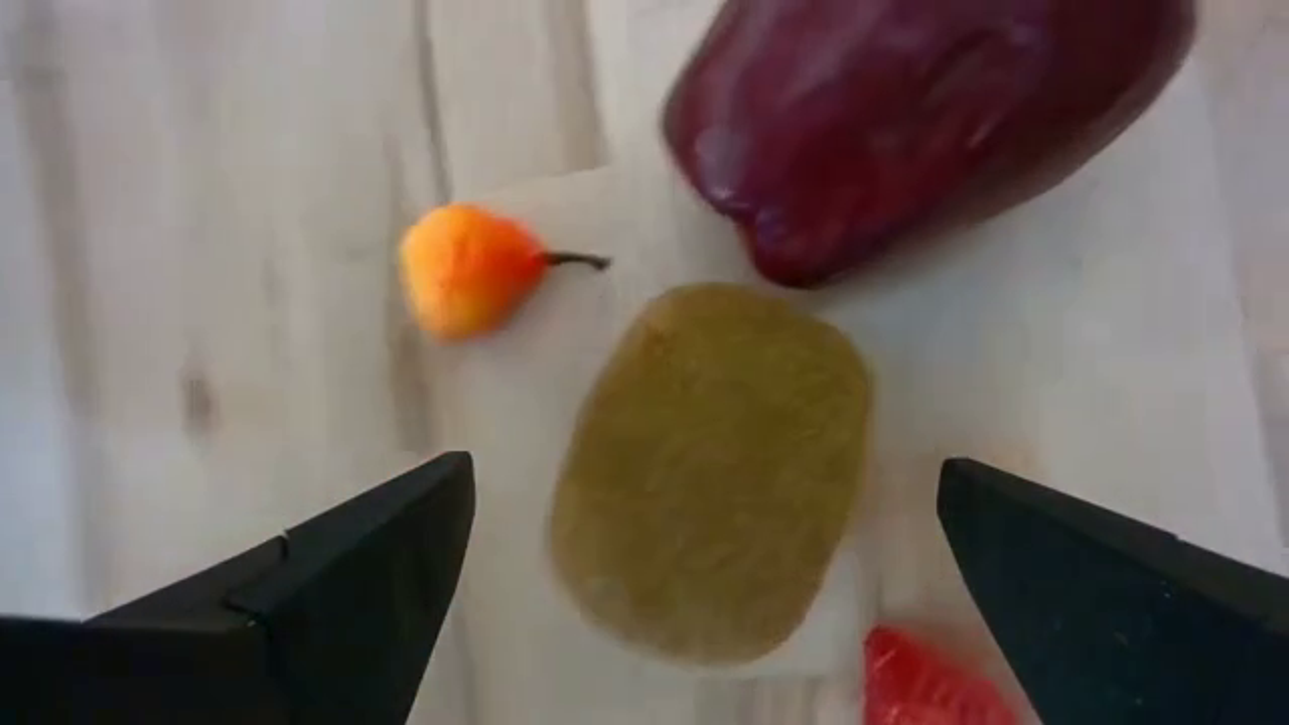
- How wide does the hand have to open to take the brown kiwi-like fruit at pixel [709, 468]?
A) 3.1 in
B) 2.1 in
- B) 2.1 in
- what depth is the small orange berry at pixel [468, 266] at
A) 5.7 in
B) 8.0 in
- A) 5.7 in
